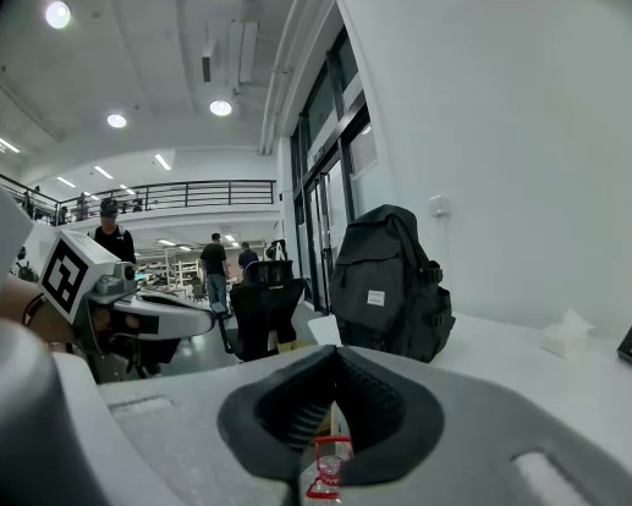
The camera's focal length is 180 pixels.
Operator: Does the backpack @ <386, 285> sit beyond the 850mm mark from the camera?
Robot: no
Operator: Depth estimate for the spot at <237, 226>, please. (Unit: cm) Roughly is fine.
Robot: around 573cm
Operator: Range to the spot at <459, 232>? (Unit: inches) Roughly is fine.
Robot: around 28in
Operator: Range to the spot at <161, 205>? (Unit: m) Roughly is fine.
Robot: around 4.60m
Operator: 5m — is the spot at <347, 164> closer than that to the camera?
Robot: yes
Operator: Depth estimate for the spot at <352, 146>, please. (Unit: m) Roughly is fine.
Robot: around 2.09m
